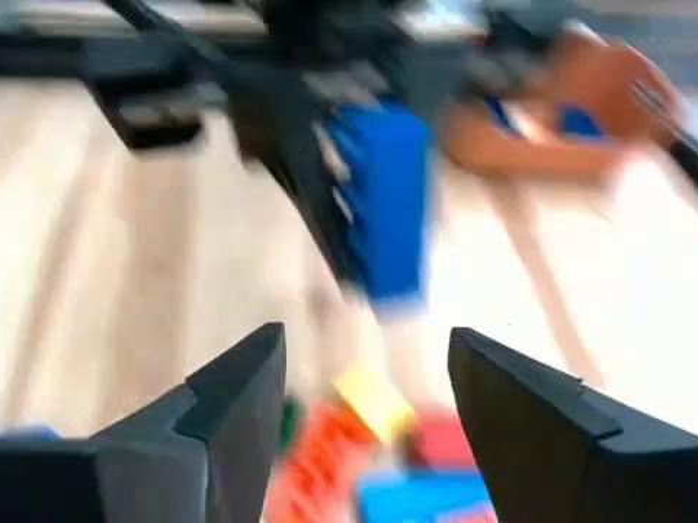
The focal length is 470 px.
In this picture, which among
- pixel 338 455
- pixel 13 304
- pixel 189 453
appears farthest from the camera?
pixel 13 304

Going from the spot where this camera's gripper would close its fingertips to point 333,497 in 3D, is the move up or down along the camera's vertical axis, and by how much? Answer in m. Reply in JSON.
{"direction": "down", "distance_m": 0.109}

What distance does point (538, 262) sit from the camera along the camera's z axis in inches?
15.50

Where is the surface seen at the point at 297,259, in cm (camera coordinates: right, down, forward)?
(-4.0, -0.2, 36.5)

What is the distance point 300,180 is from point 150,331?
20.1 cm

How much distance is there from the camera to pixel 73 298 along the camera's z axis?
31.9cm

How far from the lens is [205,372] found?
77mm

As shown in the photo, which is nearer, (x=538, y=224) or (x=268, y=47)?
(x=268, y=47)

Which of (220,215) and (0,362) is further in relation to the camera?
(220,215)

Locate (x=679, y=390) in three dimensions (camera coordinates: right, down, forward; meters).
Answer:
(0.228, 0.089, 0.331)

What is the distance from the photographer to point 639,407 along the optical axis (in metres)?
0.319

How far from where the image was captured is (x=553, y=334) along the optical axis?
34.9cm

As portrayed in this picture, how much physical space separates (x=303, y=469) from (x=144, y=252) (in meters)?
0.205

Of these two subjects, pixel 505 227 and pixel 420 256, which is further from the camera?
pixel 505 227

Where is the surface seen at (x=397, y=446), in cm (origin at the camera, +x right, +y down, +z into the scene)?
(2.9, 11.1, 28.3)

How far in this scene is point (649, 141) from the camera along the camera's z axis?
0.428 m

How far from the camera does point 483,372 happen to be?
0.088 m

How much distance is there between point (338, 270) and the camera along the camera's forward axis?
0.169 meters

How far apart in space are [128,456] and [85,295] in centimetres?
33.1

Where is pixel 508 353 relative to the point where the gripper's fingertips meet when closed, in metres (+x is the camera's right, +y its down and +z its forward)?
(0.024, -0.002, -0.019)

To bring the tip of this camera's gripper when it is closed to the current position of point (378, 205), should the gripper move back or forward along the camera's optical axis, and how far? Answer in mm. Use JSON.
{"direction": "forward", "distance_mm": 49}

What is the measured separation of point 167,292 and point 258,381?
28.1cm

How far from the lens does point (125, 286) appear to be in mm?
330

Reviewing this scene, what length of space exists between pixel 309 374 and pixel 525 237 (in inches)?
8.86

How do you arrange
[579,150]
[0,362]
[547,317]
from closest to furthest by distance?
[0,362]
[547,317]
[579,150]

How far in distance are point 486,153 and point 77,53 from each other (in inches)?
16.95

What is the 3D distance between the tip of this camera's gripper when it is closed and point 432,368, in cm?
22.2
